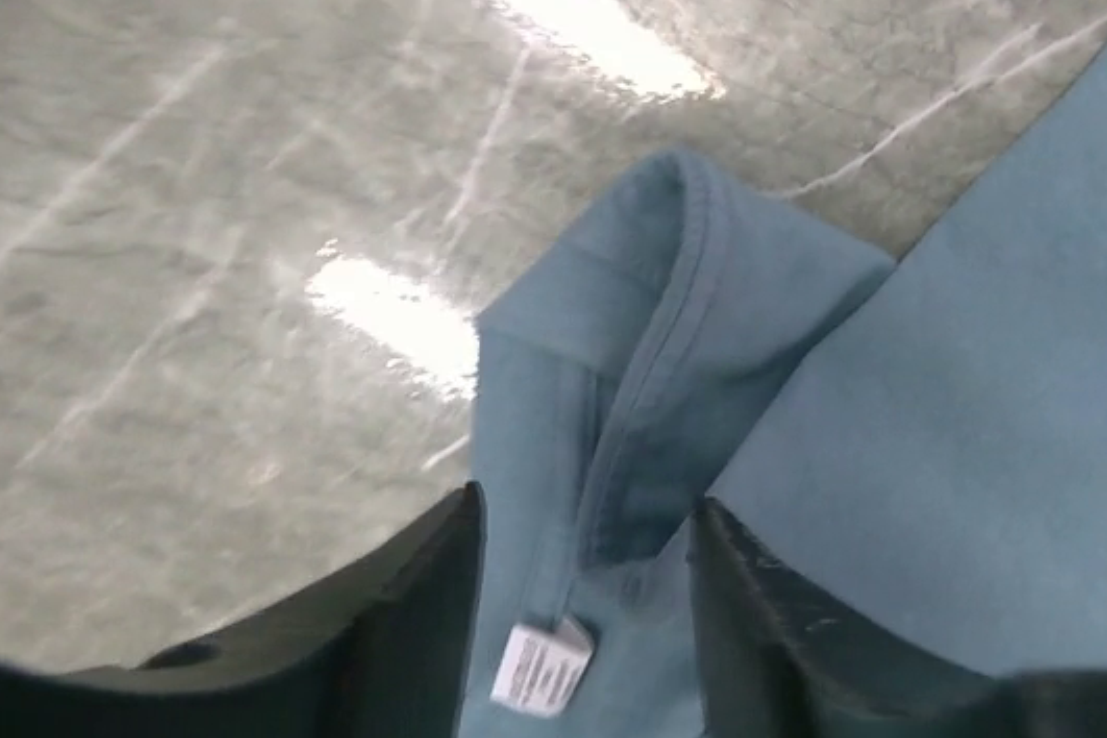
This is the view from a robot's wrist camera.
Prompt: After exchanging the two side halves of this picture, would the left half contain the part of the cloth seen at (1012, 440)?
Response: yes

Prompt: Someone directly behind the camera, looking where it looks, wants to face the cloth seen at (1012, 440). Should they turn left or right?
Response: right

